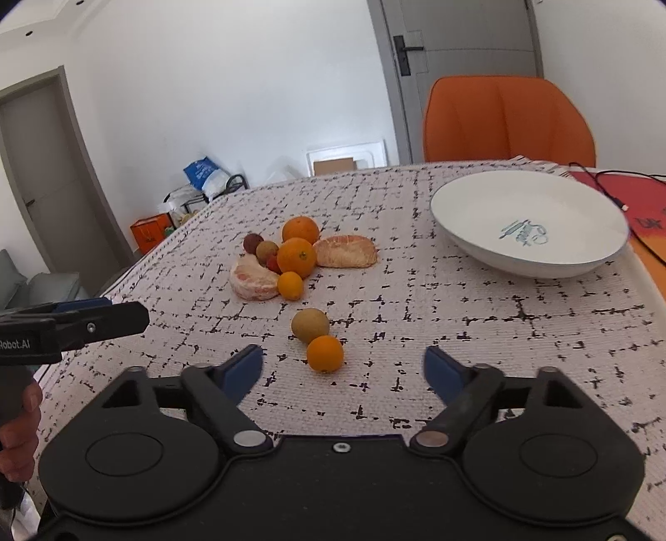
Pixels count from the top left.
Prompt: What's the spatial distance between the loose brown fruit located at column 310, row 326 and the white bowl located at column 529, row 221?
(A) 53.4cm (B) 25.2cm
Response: (B) 25.2cm

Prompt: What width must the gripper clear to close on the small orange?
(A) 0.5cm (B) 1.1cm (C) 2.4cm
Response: (C) 2.4cm

